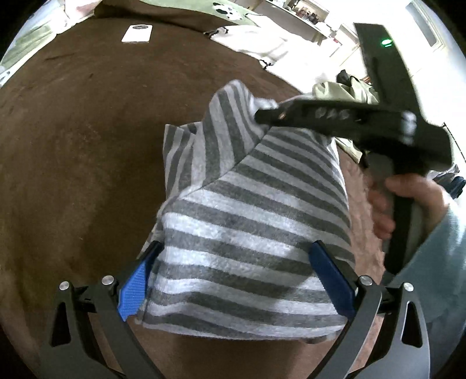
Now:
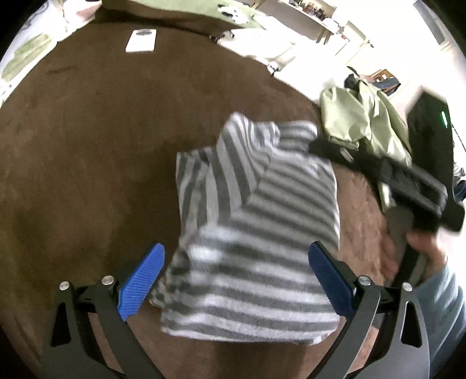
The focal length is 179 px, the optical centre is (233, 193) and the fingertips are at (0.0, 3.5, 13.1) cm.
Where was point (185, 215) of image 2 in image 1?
[170, 186]
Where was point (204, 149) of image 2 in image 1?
[194, 123]
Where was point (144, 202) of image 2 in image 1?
[128, 177]
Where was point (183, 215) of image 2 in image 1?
[169, 186]
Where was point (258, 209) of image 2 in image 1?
[255, 172]
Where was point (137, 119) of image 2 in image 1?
[127, 98]
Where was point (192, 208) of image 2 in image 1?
[177, 177]
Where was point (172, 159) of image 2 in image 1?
[159, 135]
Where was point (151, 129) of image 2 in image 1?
[140, 108]
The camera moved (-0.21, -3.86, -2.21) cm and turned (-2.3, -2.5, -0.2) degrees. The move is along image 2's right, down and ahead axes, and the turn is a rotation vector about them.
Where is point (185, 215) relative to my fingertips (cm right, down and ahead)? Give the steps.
In image 1: (170, 186)
Lens distortion: small
Without the rotation = (170, 186) rotated by (2.3, 2.5, 0.2) degrees = (179, 179)
Shift in y = 179 - 215 = -36 px
Pixels from centre = 179 - 193 = -14 px
Depth = (focal length × move down - pixels from centre × move ahead) / shift = (179 × (-3.86) - (-14) × (-2.21)) / (-36) = (-690.94 - 30.94) / (-36) = -721.88 / (-36) = 20.1 cm
Right of the camera ≈ -5.6 cm
Down from the camera ≈ 2.6 cm
Offset = (right, down, depth) - fingertips = (-5.6, 2.6, 20.1) - (0.0, 3.5, 13.1) = (-5.6, -0.9, 7.0) cm
Would the fingertips close on that exact spot? no
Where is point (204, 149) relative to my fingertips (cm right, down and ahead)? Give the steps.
In image 1: (194, 123)
Lens distortion: too large to triangulate
Depth ≈ 24.0 cm
Right of the camera ≈ -4.0 cm
Down from the camera ≈ -6.1 cm
Offset = (right, down, depth) - fingertips = (-4.0, -6.1, 24.0) - (0.0, 3.5, 13.1) = (-4.0, -9.6, 10.9) cm
Would the fingertips close on that exact spot? no
